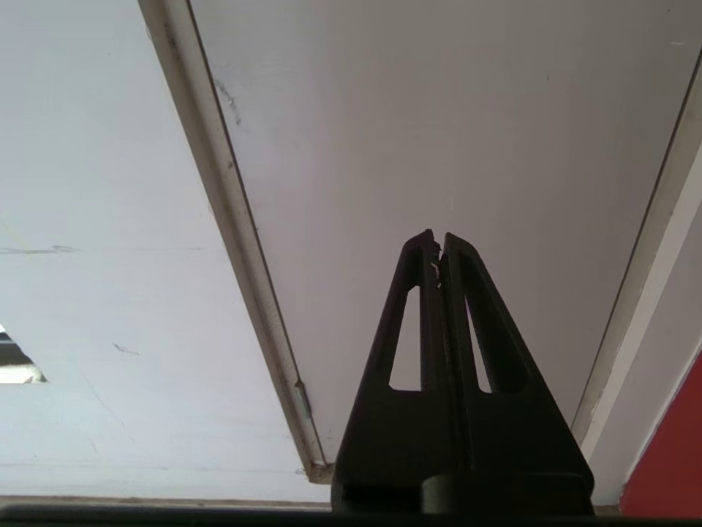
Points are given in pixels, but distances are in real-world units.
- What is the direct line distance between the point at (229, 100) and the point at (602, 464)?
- 91.4 centimeters
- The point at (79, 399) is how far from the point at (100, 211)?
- 48.4 centimeters
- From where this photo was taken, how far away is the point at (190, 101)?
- 54.0 centimeters
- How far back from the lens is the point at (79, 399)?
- 93.5 centimeters
